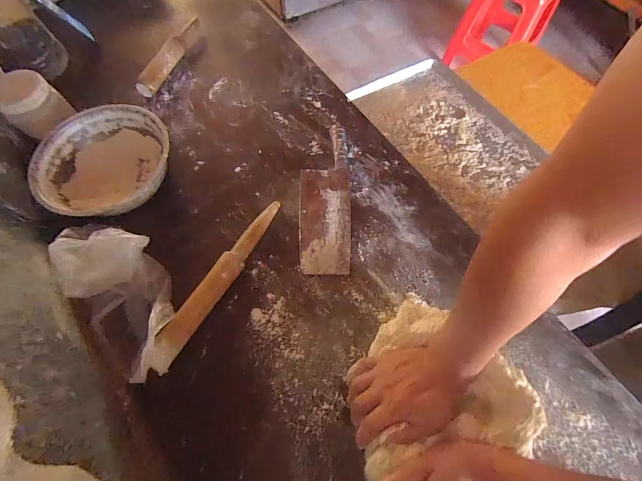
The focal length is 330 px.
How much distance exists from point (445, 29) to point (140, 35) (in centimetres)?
192.7

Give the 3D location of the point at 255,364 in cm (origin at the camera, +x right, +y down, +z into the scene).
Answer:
(-9.4, 17.8, 47.4)

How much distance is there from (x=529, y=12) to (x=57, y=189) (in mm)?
1884

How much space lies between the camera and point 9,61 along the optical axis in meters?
0.648

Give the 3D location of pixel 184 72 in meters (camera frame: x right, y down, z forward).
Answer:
(-0.301, -0.372, 0.731)

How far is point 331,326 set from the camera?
49.9 centimetres

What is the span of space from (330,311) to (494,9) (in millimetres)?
2002

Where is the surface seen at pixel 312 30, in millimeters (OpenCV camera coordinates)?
(-50, -1246, 1956)

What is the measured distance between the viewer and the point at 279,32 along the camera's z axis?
0.814 meters

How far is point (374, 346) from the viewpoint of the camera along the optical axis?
1.484ft

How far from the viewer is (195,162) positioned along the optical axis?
62.8 centimetres

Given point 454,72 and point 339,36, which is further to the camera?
point 339,36

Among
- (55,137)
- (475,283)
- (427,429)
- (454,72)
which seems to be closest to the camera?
(475,283)

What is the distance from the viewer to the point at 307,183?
60.0 centimetres

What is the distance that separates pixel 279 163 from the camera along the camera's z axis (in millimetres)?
637

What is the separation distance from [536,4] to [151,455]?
2.016 m

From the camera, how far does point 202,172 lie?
0.621 meters

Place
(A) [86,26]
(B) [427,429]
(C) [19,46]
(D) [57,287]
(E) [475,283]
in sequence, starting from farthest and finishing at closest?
1. (A) [86,26]
2. (C) [19,46]
3. (D) [57,287]
4. (B) [427,429]
5. (E) [475,283]

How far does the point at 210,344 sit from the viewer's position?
49.1cm

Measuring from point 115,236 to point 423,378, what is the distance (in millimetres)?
456

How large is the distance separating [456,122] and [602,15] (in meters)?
1.825

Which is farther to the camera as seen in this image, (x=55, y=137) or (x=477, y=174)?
(x=477, y=174)

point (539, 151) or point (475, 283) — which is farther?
point (539, 151)
